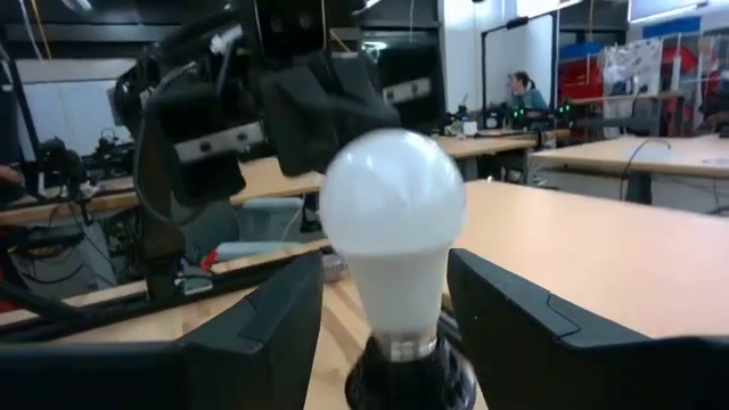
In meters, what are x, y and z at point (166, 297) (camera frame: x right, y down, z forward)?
(-0.355, 0.176, 0.674)

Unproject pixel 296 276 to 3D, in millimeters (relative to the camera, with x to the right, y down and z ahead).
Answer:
(-15, 17, 84)

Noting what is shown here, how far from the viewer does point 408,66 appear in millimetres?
245

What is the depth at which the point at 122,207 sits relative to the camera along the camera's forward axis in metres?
1.825

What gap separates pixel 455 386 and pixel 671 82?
15.247ft

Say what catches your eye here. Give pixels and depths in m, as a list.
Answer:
- bulb [392,205]: 0.123 m

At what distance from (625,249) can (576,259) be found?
107 millimetres

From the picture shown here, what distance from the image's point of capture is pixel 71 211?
1755 millimetres

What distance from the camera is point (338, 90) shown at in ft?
0.684

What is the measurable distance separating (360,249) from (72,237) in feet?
7.845

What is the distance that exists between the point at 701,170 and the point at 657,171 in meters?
0.113

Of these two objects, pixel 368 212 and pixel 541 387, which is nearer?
pixel 541 387

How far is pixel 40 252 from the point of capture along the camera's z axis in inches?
79.64

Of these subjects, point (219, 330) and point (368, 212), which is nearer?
point (219, 330)

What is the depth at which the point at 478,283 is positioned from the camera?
0.086 m

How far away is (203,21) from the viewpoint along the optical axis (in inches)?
10.62

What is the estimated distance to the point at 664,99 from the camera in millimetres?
3498

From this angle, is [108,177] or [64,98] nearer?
[108,177]
